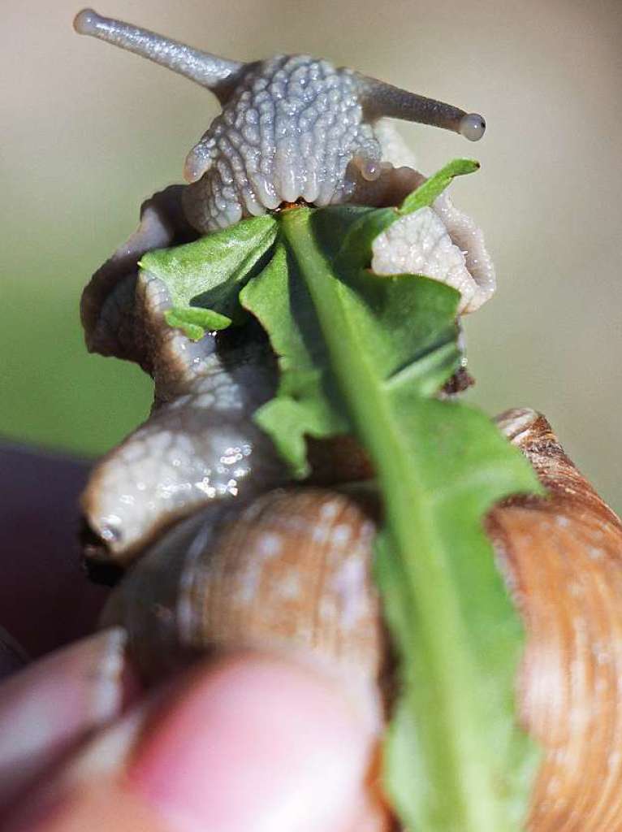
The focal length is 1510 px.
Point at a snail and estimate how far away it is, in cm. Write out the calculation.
Position in the image: (232, 184)
Opposite edges: (103, 576), (344, 72)
Apparent size = sqrt((344 - 103)**2 + (576 - 72)**2) = 559 px
Actual size ~ 4.1 cm
Distance = focal length * actual size / apparent size = 1510 * 4.1 / 559 = 11.1 cm
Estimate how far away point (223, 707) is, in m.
0.08
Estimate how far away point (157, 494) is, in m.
0.10
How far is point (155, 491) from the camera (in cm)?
9.5
